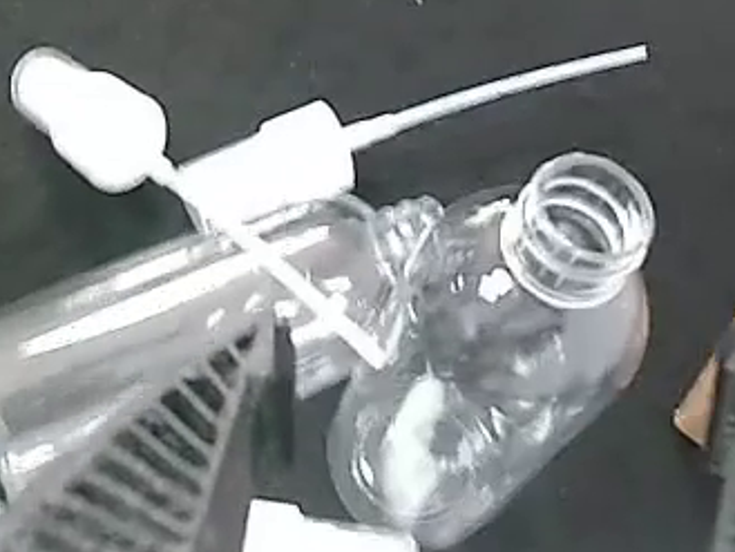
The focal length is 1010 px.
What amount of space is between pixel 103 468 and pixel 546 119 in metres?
0.219

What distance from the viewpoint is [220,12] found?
0.290 m

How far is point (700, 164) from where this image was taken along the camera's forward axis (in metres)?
0.298

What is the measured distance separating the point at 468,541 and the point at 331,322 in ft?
0.189

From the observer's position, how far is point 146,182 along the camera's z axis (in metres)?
0.257

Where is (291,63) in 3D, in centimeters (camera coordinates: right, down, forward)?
(-2.2, -6.1, 28.6)

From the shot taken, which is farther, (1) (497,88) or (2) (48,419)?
(1) (497,88)

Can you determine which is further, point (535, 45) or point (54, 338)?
point (535, 45)

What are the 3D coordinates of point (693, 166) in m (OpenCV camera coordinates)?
(0.096, -0.032, 0.297)

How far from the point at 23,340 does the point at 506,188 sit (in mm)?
131

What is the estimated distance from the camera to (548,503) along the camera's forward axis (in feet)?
0.791

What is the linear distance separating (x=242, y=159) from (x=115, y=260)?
0.128 ft

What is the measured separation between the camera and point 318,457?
0.236m

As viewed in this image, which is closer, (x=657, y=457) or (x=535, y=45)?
(x=657, y=457)

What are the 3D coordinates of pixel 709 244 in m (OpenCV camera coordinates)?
(0.096, -0.009, 0.286)

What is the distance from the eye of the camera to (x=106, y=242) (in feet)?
0.811

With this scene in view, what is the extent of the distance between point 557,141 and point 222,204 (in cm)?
10.3

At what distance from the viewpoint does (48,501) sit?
0.096 metres

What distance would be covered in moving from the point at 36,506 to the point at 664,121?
0.248 m

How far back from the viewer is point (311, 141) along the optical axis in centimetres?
25.5

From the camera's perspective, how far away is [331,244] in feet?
0.797
